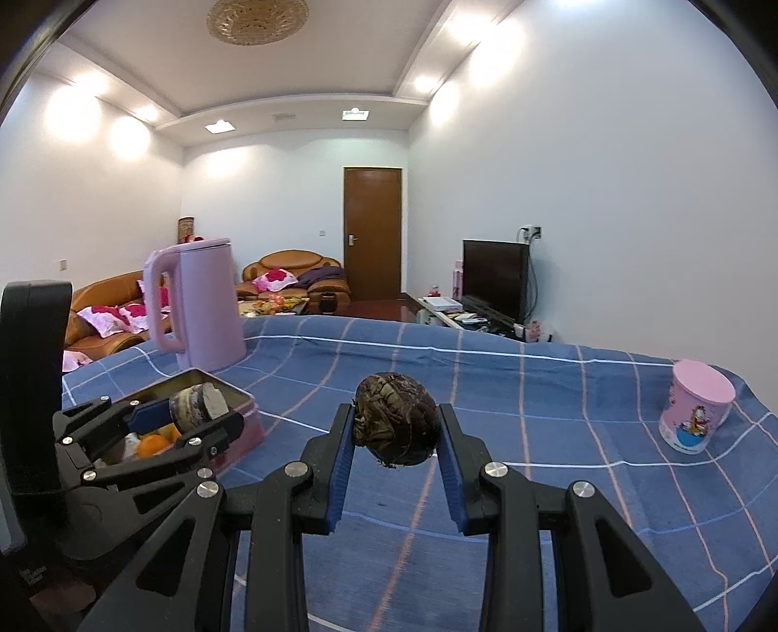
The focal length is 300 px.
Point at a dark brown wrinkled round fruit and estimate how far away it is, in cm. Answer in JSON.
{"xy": [395, 420], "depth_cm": 10.2}
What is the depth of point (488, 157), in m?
1.863
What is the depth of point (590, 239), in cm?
110.1
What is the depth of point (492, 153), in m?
1.798
